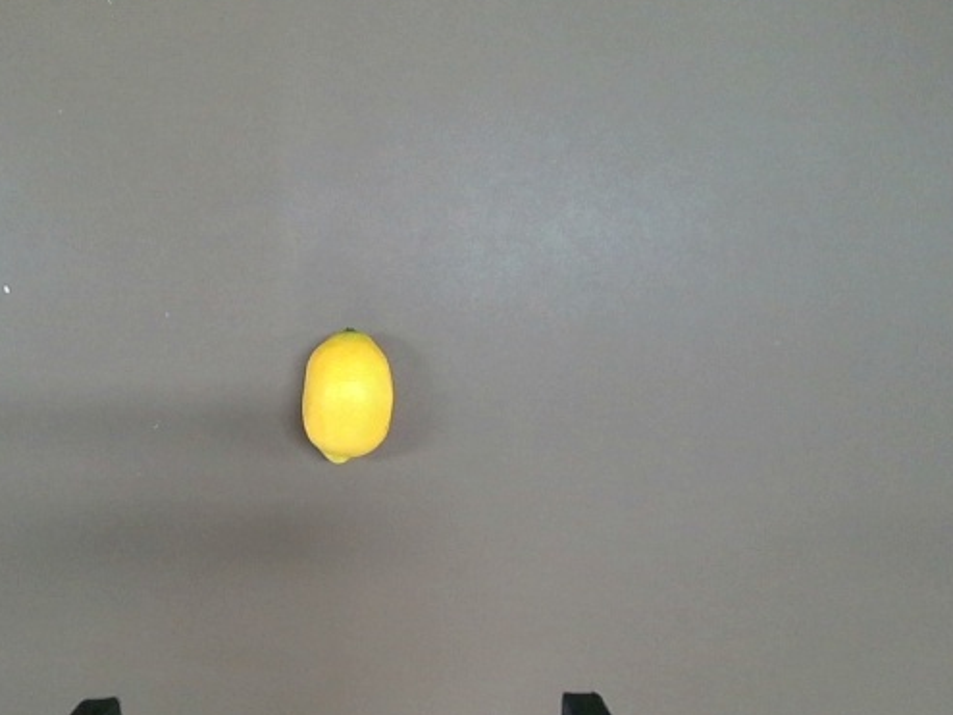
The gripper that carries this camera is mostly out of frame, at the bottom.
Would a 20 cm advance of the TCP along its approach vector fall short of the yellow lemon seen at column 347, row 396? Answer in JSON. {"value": true}
